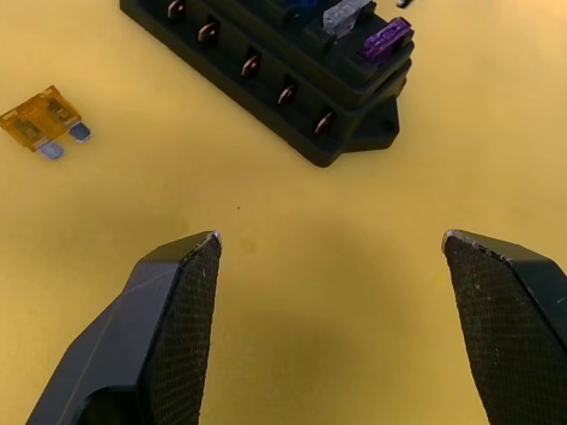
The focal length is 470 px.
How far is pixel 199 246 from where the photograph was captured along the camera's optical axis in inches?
3.39

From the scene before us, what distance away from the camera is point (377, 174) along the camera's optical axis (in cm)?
16.5

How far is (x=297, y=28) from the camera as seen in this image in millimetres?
146

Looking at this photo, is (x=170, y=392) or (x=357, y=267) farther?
(x=357, y=267)

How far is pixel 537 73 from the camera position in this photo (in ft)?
0.690

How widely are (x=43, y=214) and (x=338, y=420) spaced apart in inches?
3.91

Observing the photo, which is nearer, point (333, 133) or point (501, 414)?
point (501, 414)

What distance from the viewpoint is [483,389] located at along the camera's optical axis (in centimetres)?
8.2

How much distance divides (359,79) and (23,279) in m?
0.109

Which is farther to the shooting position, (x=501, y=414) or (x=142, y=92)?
(x=142, y=92)

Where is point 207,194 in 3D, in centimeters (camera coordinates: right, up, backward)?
(-2.4, 0.6, -14.8)

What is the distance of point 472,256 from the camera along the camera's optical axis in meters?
0.085

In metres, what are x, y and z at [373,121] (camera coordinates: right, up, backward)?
(0.031, 0.032, -0.163)

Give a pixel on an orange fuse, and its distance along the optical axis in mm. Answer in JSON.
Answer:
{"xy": [43, 121], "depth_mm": 142}

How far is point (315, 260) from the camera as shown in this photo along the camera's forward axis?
144 mm

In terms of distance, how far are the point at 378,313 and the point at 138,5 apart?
13.1 centimetres

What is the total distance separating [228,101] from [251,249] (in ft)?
0.188

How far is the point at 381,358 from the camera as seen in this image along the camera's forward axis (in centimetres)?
13.4
